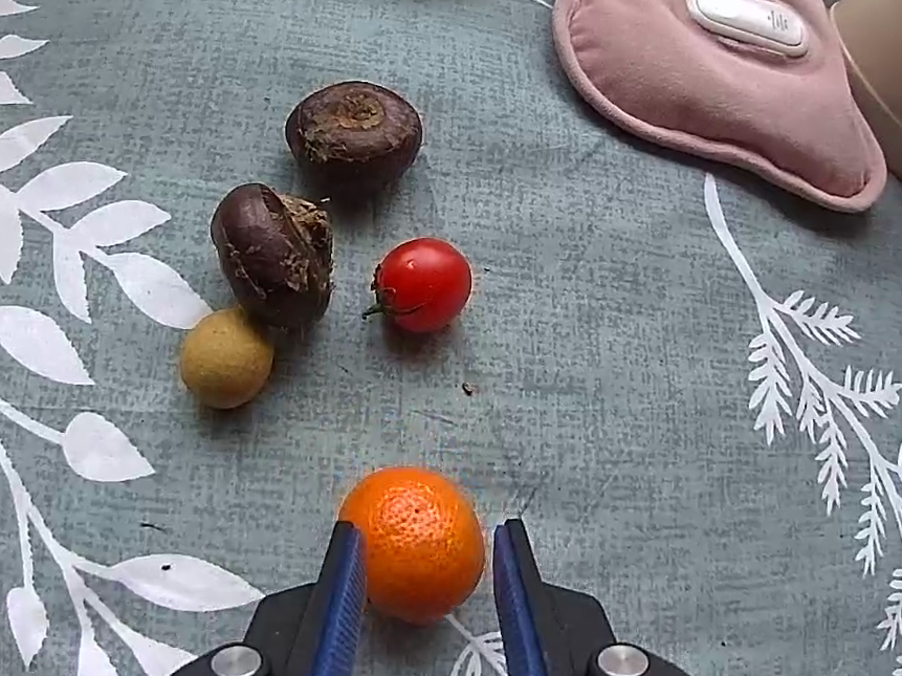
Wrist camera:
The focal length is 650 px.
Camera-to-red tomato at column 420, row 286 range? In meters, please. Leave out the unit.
0.179
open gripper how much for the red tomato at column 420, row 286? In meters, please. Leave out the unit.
0.027
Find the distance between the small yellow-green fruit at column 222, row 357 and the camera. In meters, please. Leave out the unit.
0.161
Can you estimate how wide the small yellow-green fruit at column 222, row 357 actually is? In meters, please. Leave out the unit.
0.025
